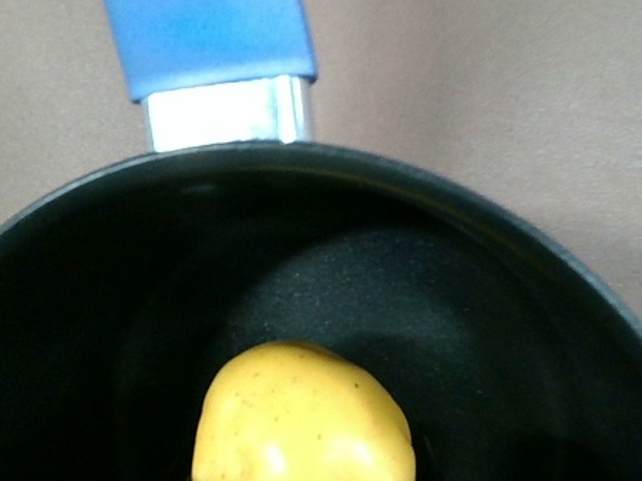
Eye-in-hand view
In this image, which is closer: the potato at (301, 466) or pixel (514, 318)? the potato at (301, 466)
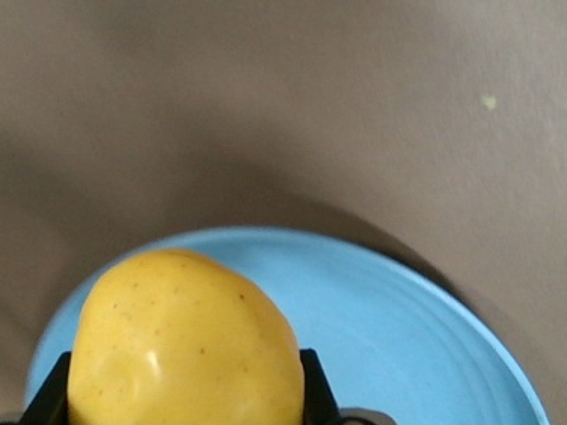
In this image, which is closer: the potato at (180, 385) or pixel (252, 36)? the potato at (180, 385)
